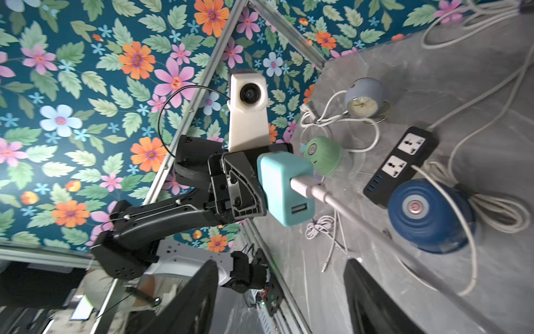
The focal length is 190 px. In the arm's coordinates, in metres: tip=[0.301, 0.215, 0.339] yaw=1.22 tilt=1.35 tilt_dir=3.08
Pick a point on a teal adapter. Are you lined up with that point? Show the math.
Teal adapter: pixel (280, 166)
Where the gripper would land if it went straight down: (473, 318)
Offset right in the image ≈ 0.016 m (measured parallel to the ground, though from here the point appears left of the landing spot)
Offset up in the image ≈ 0.049 m
Image right, in the arm's axes = (cos(yaw), sin(yaw)) = (cos(1.22), sin(1.22)) = (0.344, 0.939)
Image up, in the arm's axes = (-sin(yaw), cos(yaw)) = (-0.939, 0.344)
Move = offset right × image right + offset up × image up = 0.016 × (0.344, 0.939) + 0.049 × (-0.939, 0.344) = (-0.041, 0.032) m
New position = tip + move = (0.301, 0.215) + (-0.041, 0.032) = (0.260, 0.247) m
Distance to move = √((-0.041)² + 0.032²) = 0.052 m
Lined up (within 0.02 m)? 0.052 ≥ 0.02, so no
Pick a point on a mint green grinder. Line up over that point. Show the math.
Mint green grinder: pixel (323, 152)
Where the gripper would land if it went straight down: (473, 318)
Offset right in the image ≈ -0.089 m
Offset up in the image ≈ 0.288 m
Image right, in the arm's axes = (cos(yaw), sin(yaw)) = (cos(1.22), sin(1.22)) = (0.344, 0.939)
Image up, in the arm's axes = (-sin(yaw), cos(yaw)) = (-0.939, 0.344)
Move = offset right × image right + offset up × image up = -0.089 × (0.344, 0.939) + 0.288 × (-0.939, 0.344) = (-0.301, 0.016) m
New position = tip + move = (0.301, 0.215) + (-0.301, 0.016) = (0.000, 0.231) m
Distance to move = √((-0.301)² + 0.016²) = 0.301 m
Lined up to begin with (within 0.02 m)? 0.301 ≥ 0.02, so no
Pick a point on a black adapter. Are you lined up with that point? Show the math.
Black adapter: pixel (416, 145)
Where the gripper would land if it went straight down: (473, 318)
Offset right in the image ≈ 0.059 m (measured parallel to the ground, though from here the point appears left of the landing spot)
Offset up in the image ≈ 0.235 m
Image right, in the arm's axes = (cos(yaw), sin(yaw)) = (cos(1.22), sin(1.22)) = (0.344, 0.939)
Image up, in the arm's axes = (-sin(yaw), cos(yaw)) = (-0.939, 0.344)
Move = offset right × image right + offset up × image up = 0.059 × (0.344, 0.939) + 0.235 × (-0.939, 0.344) = (-0.200, 0.136) m
New position = tip + move = (0.301, 0.215) + (-0.200, 0.136) = (0.101, 0.351) m
Distance to move = √((-0.200)² + 0.136²) = 0.242 m
Lined up (within 0.02 m)? 0.242 ≥ 0.02, so no
